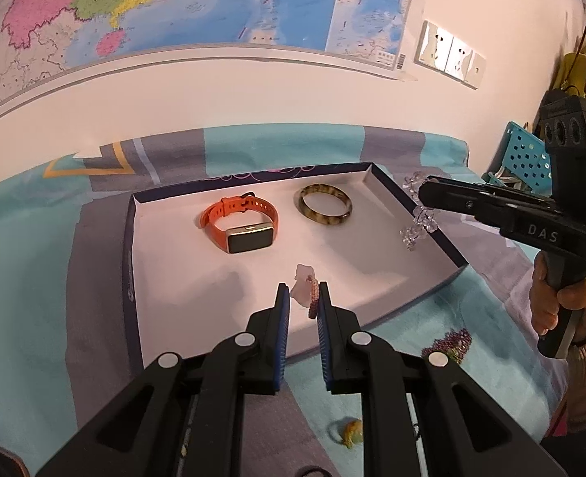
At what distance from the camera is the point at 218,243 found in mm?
218

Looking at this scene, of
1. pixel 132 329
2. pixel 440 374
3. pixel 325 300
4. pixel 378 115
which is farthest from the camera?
pixel 378 115

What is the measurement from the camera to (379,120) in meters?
0.392

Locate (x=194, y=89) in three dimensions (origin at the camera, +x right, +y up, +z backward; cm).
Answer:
(-12.2, 18.0, -25.2)

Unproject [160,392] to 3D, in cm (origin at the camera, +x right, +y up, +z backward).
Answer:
(-3.7, -4.4, -5.4)

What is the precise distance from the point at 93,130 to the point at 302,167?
0.277 m

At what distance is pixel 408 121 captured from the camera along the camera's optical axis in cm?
41.5

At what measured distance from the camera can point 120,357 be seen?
0.449ft

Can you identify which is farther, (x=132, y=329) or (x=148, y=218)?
(x=148, y=218)

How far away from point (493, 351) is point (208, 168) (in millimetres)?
404

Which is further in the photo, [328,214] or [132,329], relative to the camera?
[328,214]

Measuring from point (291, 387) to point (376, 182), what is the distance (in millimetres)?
267

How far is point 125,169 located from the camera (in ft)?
0.868

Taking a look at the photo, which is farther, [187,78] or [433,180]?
[187,78]

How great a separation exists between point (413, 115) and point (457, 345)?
418mm

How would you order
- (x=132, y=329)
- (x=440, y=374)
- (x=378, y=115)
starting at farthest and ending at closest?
(x=378, y=115), (x=132, y=329), (x=440, y=374)

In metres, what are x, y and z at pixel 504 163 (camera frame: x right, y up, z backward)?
(0.758, 0.257, -0.636)

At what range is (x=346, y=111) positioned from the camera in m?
0.357

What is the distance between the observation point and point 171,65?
0.711 feet

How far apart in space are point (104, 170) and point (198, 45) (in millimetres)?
194

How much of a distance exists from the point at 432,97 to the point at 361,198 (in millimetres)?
314

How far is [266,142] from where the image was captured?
0.325m

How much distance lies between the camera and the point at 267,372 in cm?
7.0
